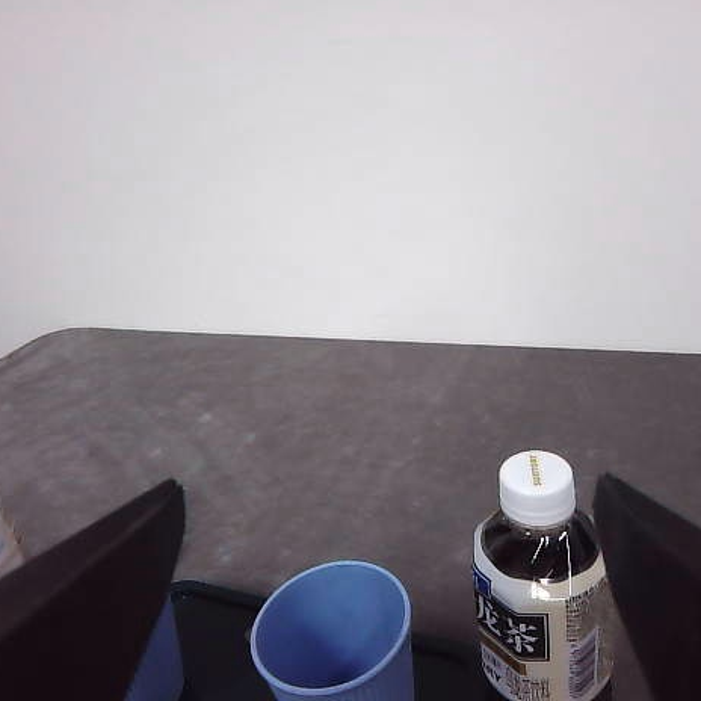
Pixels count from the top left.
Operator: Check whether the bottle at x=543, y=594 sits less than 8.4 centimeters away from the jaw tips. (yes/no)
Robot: no
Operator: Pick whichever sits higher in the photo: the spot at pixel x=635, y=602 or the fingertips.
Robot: the fingertips
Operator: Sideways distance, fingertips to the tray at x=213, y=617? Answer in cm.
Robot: left: 12.9
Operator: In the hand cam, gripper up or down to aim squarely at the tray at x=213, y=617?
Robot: down
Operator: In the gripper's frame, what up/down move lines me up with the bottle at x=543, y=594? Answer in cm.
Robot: down: 12.5
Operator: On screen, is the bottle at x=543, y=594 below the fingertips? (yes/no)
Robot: yes
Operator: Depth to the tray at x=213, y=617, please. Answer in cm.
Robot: 50.5
